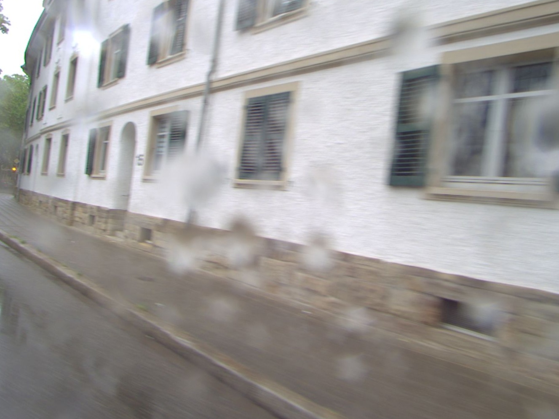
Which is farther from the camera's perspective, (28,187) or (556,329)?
(28,187)

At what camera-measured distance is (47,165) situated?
65.4 feet

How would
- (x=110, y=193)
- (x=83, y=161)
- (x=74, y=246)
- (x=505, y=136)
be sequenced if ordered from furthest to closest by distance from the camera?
(x=83, y=161), (x=110, y=193), (x=74, y=246), (x=505, y=136)

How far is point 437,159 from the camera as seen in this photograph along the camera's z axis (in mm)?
5263

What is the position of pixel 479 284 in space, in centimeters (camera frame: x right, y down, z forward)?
(228, 83, 469)

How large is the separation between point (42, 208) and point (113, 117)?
8.26 metres

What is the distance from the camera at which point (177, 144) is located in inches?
379

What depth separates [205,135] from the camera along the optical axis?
910 centimetres

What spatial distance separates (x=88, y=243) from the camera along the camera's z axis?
1123 cm

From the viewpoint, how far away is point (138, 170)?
11425 millimetres

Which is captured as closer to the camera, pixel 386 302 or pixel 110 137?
pixel 386 302

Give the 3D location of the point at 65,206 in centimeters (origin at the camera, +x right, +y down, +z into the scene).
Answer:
(-809, -10, 1582)

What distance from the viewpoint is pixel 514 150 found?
8.92m

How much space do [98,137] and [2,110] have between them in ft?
216

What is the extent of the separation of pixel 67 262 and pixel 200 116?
4.01 meters

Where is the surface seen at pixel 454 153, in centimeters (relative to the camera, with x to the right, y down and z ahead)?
(228, -70, 541)

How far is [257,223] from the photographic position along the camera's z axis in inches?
300

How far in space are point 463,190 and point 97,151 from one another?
12565 millimetres

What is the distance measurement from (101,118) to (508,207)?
1292cm

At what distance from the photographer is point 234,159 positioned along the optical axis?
8.33m

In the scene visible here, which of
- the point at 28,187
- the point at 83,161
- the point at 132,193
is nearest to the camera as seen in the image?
the point at 132,193

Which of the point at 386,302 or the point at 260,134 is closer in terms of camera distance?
the point at 386,302

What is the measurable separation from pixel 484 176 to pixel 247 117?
4.52 metres
